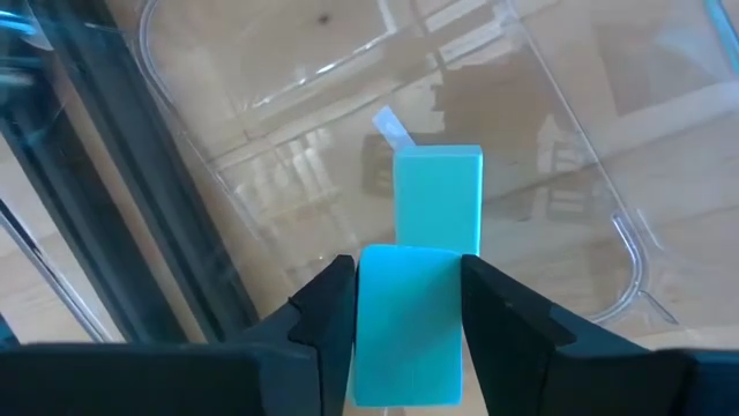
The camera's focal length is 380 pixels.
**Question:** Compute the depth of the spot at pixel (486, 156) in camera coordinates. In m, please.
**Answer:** 0.156 m

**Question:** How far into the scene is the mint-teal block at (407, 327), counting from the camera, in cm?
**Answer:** 9.7 cm

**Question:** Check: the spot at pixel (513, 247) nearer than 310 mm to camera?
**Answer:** yes

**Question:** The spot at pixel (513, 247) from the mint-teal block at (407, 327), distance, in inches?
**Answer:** 3.3 in

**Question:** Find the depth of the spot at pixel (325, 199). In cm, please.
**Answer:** 17.8 cm

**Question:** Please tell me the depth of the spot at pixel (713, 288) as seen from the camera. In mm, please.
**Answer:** 146 mm

